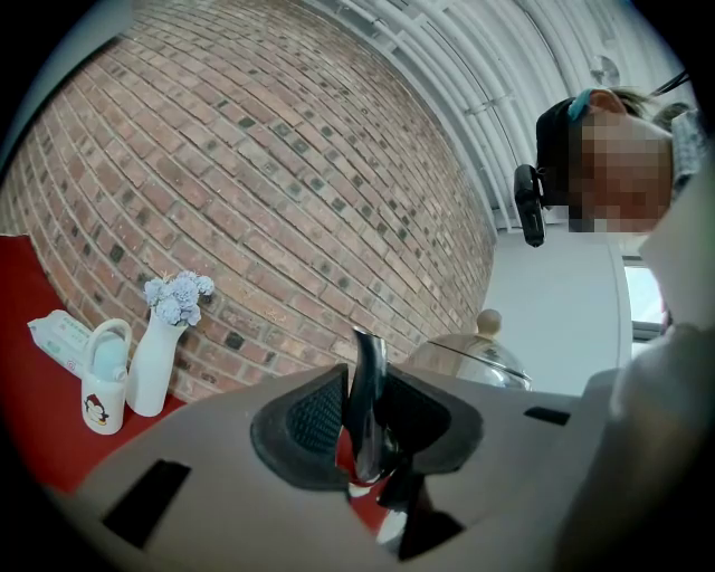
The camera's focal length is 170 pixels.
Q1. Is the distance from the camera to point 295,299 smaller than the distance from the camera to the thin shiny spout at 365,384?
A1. no

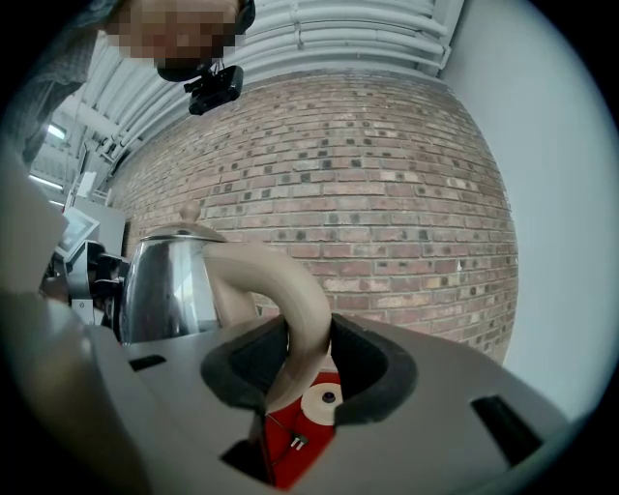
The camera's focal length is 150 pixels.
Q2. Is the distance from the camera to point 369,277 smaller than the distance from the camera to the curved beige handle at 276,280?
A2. no

